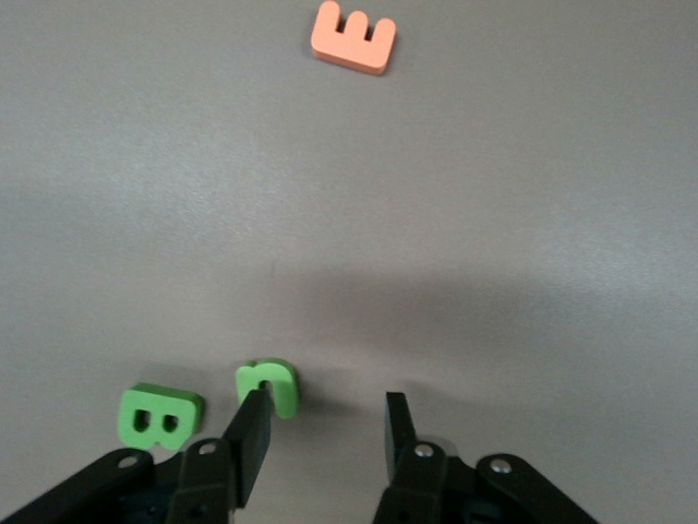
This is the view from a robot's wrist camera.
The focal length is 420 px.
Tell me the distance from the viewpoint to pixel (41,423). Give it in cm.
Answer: Approximately 18.0 cm.
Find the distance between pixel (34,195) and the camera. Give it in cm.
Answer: Estimated at 17.5 cm.
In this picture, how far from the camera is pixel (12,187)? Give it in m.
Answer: 0.174 m.
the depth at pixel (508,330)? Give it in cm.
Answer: Somewhere near 18.3 cm.
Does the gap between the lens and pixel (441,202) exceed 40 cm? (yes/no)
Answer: no
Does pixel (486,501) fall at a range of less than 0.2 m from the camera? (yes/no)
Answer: yes
